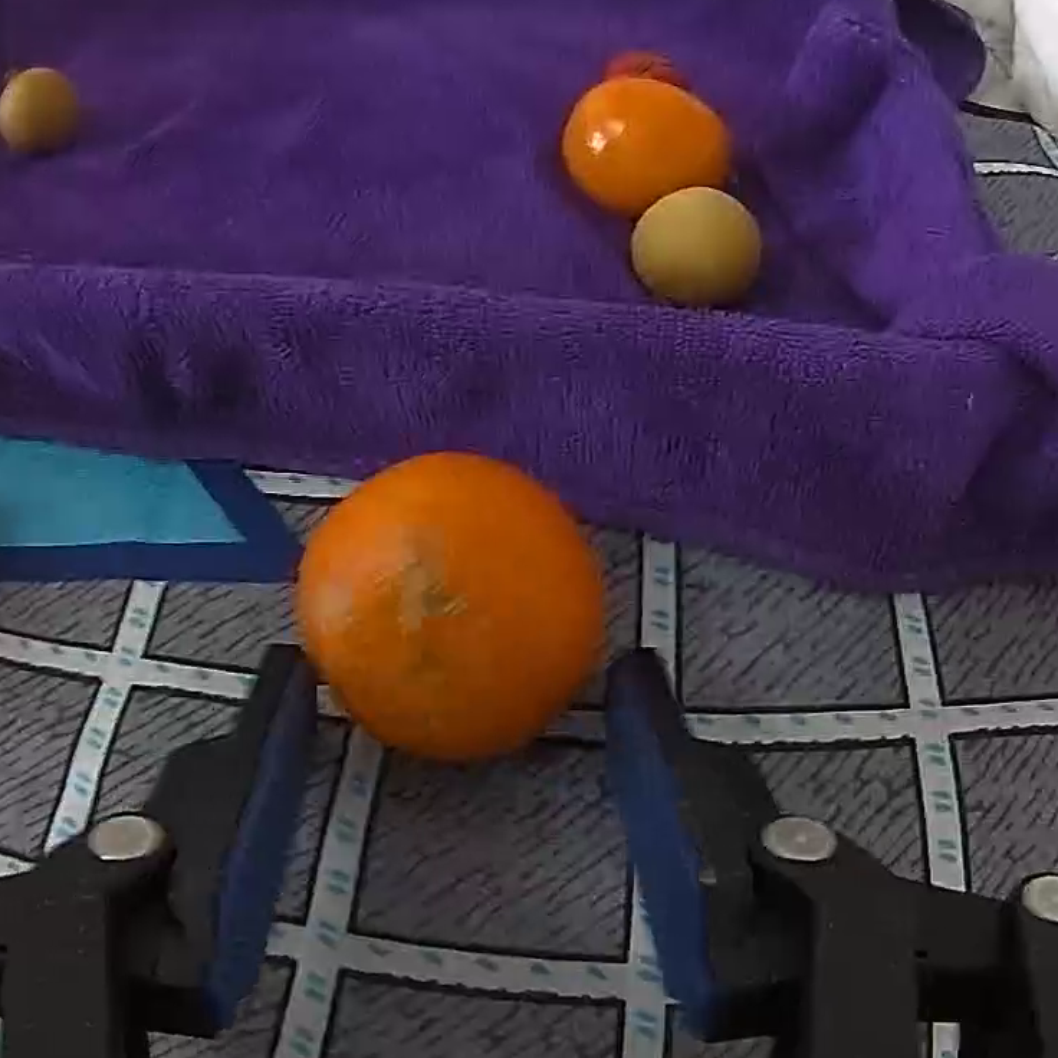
If this photo is mirrored horizontally, which side of the yellowish fruit seen at (693, 245) will the lone orange seen at (453, 604) be on, right or left?
A: left
B: right
B
If the yellowish fruit seen at (693, 245) is to end up where the lone orange seen at (453, 604) is now, must it go right or left in the camera view?
A: left
B: right
A
If you covered the half of the photo that doesn't show the part of the purple towel seen at (302, 331), which half would stay visible, right or left?
A: right
B: left
B
If both were the same real size, which would look bigger in the photo: the lone orange seen at (453, 604) or the yellowish fruit seen at (693, 245)?
A: the lone orange
B: the yellowish fruit
A
